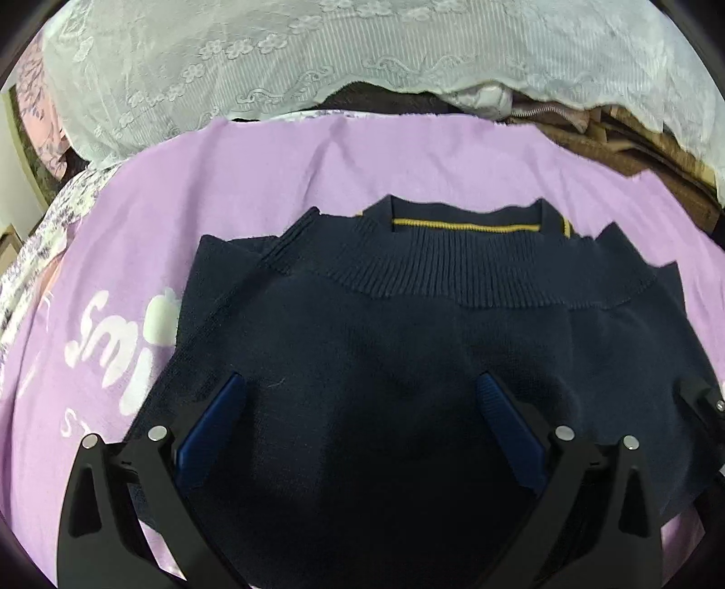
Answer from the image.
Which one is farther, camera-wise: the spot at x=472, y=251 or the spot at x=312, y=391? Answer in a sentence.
The farther one is the spot at x=472, y=251.
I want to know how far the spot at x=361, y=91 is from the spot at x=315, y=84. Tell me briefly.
Roughly 3 in.
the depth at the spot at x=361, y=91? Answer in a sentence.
It's 14 in away.
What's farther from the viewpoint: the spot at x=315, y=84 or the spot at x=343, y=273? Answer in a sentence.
The spot at x=315, y=84 is more distant.
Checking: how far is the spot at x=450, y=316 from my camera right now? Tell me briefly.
5 in, roughly.
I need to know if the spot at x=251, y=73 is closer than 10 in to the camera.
No
